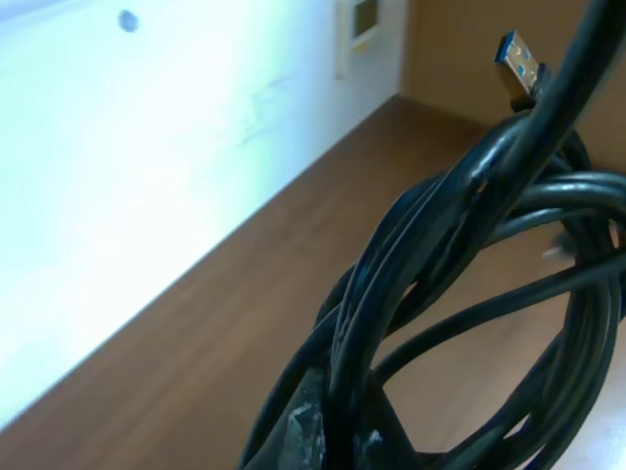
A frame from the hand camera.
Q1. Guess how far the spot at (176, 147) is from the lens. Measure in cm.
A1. 53.0

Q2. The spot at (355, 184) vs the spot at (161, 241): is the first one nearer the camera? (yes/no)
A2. No

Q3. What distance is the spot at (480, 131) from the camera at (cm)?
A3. 85.4

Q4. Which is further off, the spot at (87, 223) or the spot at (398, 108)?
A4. spot at (398, 108)

